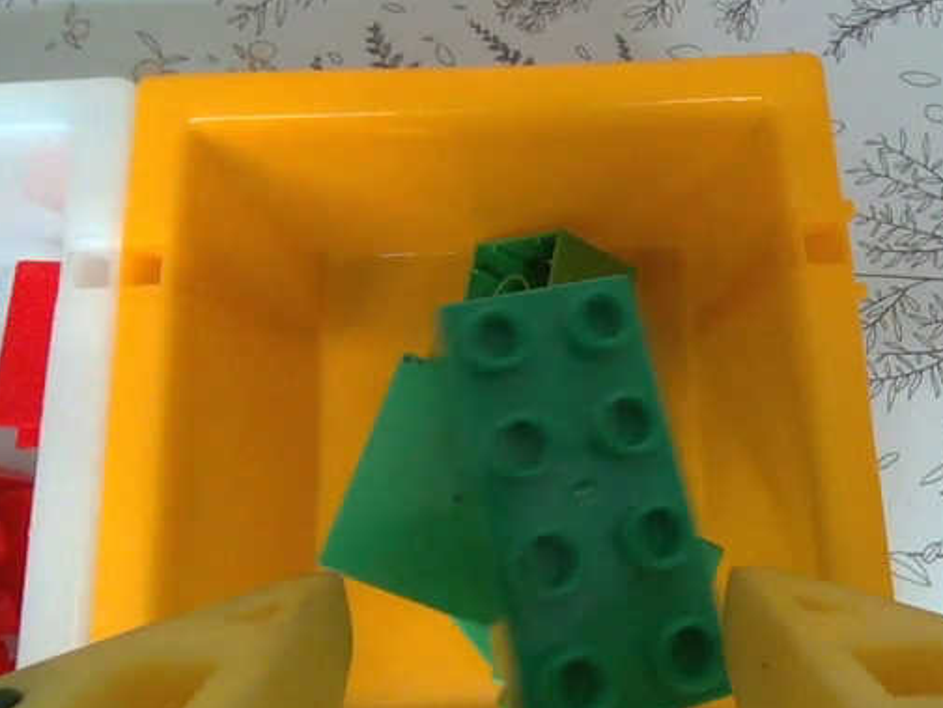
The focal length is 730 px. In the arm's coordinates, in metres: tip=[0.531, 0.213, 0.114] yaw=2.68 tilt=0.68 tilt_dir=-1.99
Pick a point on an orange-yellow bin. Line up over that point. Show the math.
Orange-yellow bin: pixel (241, 365)
Where the gripper would land: (538, 598)
Gap right in the picture ≈ -0.058 m
Gap up in the picture ≈ 0.039 m
Picture right, in the arm's axes = (cos(yaw), sin(yaw)) = (cos(2.68), sin(2.68)) = (-0.895, 0.445)
Picture up, in the arm's axes = (-sin(yaw), cos(yaw)) = (-0.445, -0.895)
Move = gap right × picture right + gap up × picture up = -0.058 × (-0.895, 0.445) + 0.039 × (-0.445, -0.895) = (0.035, -0.061) m
New position = tip + move = (0.531, 0.213) + (0.035, -0.061) = (0.566, 0.152) m
Length of the move = √(0.035² + (-0.061)²) = 0.070 m
Lined up to begin with (within 0.02 m)? 0.070 ≥ 0.02, so no
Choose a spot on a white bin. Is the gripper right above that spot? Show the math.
White bin: pixel (15, 159)
Where the gripper would land: (538, 598)
Gap right in the picture ≈ -0.096 m
Gap up in the picture ≈ 0.075 m
Picture right, in the arm's axes = (cos(yaw), sin(yaw)) = (cos(2.68), sin(2.68)) = (-0.895, 0.445)
Picture up, in the arm's axes = (-sin(yaw), cos(yaw)) = (-0.445, -0.895)
Move = gap right × picture right + gap up × picture up = -0.096 × (-0.895, 0.445) + 0.075 × (-0.445, -0.895) = (0.053, -0.110) m
New position = tip + move = (0.531, 0.213) + (0.053, -0.110) = (0.584, 0.103) m
Length of the move = √(0.053² + (-0.110)²) = 0.122 m
Lined up (within 0.02 m)? 0.122 ≥ 0.02, so no
